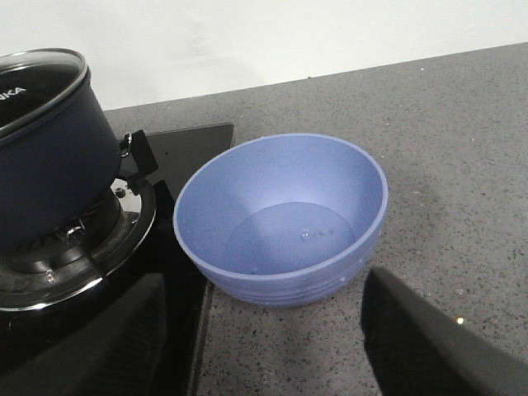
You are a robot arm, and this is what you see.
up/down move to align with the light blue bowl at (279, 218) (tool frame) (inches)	down 3.0
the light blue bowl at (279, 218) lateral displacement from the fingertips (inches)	right 0.5
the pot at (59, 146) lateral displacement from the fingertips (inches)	left 5.5
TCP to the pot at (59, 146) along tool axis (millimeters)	176
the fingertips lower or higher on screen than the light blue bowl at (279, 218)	lower
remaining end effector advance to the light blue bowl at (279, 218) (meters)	0.220
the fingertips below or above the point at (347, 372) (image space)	above
